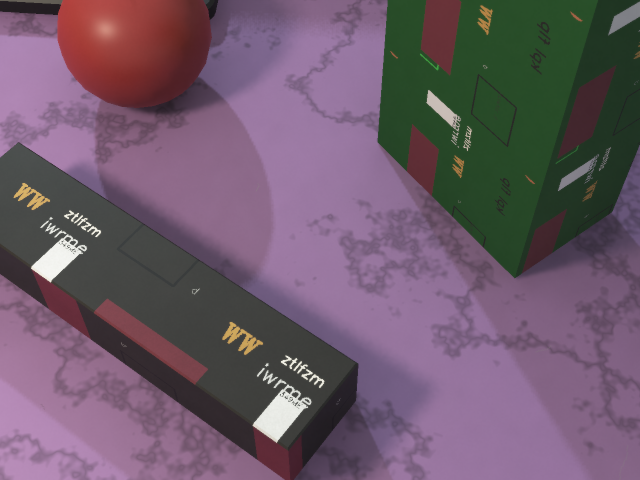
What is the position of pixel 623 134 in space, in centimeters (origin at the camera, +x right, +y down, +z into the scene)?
(12.7, -4.4, 41.6)

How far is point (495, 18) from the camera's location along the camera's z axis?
369mm

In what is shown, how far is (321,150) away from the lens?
501 mm

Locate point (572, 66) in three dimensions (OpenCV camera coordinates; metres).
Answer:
(0.088, -0.060, 0.347)

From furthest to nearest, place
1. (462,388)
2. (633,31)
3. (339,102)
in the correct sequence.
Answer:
1. (339,102)
2. (462,388)
3. (633,31)

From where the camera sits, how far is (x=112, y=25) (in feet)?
1.518

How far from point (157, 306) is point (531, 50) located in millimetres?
179

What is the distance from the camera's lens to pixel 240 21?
0.554 metres

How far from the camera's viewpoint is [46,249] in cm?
42.4

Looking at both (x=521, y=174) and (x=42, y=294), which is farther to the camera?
(x=42, y=294)

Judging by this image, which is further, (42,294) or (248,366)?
(42,294)

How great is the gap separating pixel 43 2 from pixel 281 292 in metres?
0.226

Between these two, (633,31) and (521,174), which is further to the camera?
(521,174)

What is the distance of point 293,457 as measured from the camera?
0.384 metres

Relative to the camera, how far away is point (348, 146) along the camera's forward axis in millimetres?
503

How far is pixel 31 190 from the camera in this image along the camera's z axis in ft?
1.451

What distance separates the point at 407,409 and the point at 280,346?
0.065 meters

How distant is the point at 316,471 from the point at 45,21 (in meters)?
0.303

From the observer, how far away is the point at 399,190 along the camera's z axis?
48.7 centimetres

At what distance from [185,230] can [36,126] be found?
0.104 metres

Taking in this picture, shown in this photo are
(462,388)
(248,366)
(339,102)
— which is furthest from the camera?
(339,102)

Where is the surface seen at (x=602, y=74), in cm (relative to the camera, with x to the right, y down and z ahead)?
(10.3, -6.0, 36.1)

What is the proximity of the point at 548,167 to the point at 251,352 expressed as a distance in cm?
13.8
